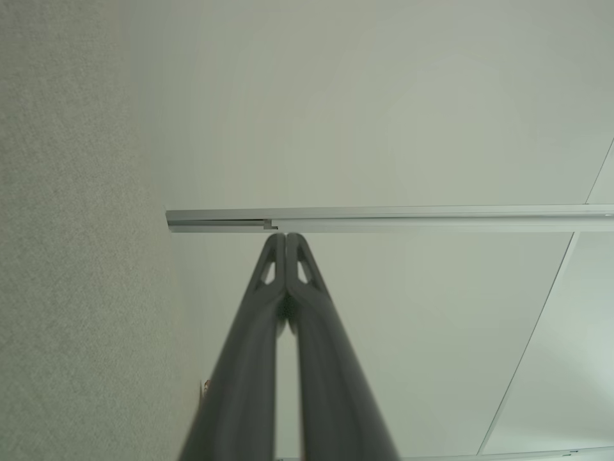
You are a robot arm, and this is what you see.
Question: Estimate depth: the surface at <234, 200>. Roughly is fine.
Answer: 719 millimetres

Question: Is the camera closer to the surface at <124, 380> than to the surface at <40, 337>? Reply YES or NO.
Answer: NO

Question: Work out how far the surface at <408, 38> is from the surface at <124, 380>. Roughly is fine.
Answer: 685 millimetres

